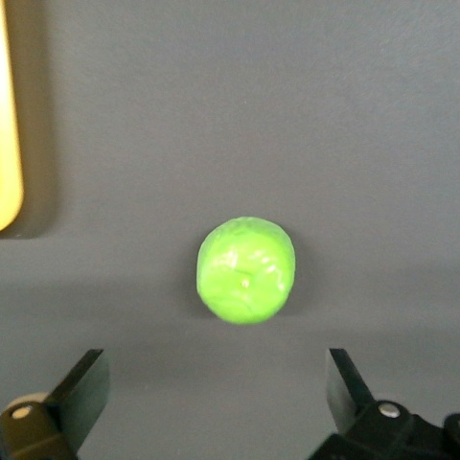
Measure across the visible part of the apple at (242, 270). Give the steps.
Physical span: about 6.7 cm
Edges: (196, 270), (294, 270)
Span in the image = 294 - 196 = 98 px
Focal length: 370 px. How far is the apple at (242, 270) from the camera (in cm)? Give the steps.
Depth = focal length * physical span / span in the image = 370 * 6.7 / 98 = 25.3 cm
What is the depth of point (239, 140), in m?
0.29
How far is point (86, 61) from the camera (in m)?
0.28
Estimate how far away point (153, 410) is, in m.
0.34
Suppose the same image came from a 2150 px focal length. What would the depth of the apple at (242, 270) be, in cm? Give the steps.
Depth = focal length * physical span / span in the image = 2150 * 6.7 / 98 = 147.0 cm
